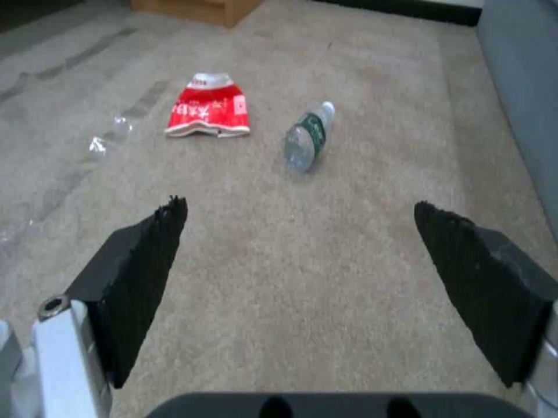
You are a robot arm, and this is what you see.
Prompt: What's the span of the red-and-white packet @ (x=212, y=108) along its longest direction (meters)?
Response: about 0.146 meters

